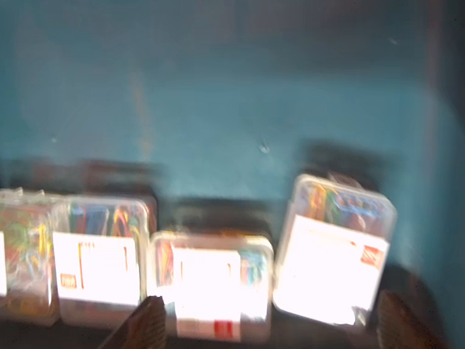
Query: To grab the end box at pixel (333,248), do I steer left or right? Answer in JSON.
Result: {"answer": "right"}
Query: What's the approach distance from the fingertips to the end box? (Unit: centimetres) Answer in JSON.
Result: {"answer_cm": 6.0}
